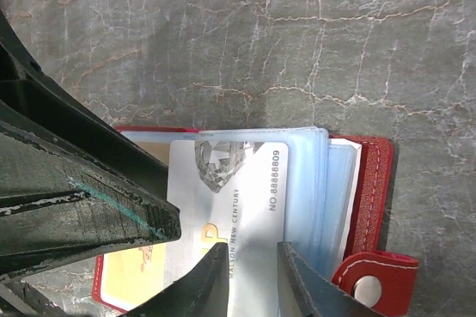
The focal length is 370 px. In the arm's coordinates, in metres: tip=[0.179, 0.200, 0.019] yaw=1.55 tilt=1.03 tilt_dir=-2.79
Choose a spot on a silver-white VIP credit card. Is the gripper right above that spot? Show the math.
Silver-white VIP credit card: at (227, 175)
Spot straight below the gripper: (259, 249)
Gap right in the picture ≈ -0.014 m
Gap up in the picture ≈ 0.032 m
Picture right, in the arm's axes = (cos(yaw), sin(yaw)) = (cos(1.55), sin(1.55)) = (0.021, 1.000)
Picture up, in the arm's axes = (-sin(yaw), cos(yaw)) = (-1.000, 0.021)
Move = gap right * picture right + gap up * picture up = -0.014 * (0.021, 1.000) + 0.032 * (-1.000, 0.021) = (-0.032, -0.013) m
New position = tip + move = (0.179, 0.200) + (-0.032, -0.013) = (0.147, 0.187) m
Length of the move = sqrt((-0.032)^2 + (-0.013)^2) = 0.035 m
Lined up (within 0.02 m)? 0.035 >= 0.02, so no
